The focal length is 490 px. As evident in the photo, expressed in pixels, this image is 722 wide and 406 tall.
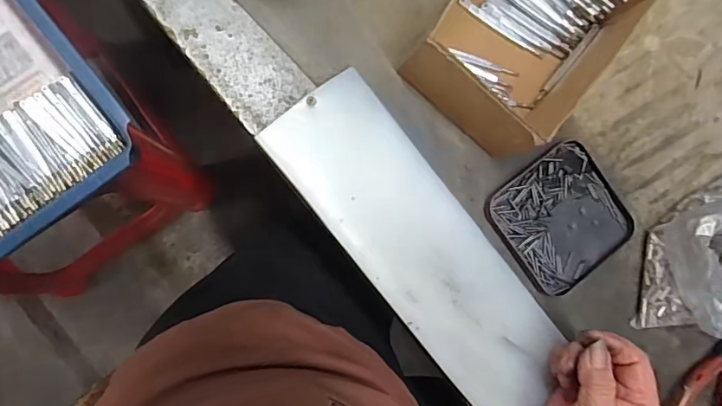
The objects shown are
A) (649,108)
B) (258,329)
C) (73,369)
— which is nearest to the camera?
(258,329)

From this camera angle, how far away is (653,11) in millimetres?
447

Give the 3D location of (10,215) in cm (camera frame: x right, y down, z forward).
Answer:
(-33.3, 1.3, 44.3)

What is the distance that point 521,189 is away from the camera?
410 millimetres

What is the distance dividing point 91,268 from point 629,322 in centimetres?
78.6

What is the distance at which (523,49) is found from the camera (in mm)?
417

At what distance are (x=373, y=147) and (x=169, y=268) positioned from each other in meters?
0.71

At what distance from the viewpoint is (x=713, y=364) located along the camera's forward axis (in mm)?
417

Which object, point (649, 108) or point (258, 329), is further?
point (649, 108)

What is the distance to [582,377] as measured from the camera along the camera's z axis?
1.128 ft

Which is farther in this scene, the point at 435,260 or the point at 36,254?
the point at 36,254

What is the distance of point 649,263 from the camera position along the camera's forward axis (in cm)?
42.3

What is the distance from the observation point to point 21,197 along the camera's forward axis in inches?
17.53

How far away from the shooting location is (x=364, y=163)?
0.38m

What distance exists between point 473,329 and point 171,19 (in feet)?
1.08

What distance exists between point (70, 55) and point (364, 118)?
0.922 ft

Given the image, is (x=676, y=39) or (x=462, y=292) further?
(x=676, y=39)

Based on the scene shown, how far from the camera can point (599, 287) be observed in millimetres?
429

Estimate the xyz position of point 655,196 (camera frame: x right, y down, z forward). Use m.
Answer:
(0.249, -0.005, 0.435)

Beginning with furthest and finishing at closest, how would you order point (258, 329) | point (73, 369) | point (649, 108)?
point (73, 369) → point (649, 108) → point (258, 329)

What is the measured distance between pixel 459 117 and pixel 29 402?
951 mm

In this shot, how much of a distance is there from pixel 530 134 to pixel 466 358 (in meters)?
0.18

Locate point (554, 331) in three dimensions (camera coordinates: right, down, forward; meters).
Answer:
(0.154, 0.104, 0.401)
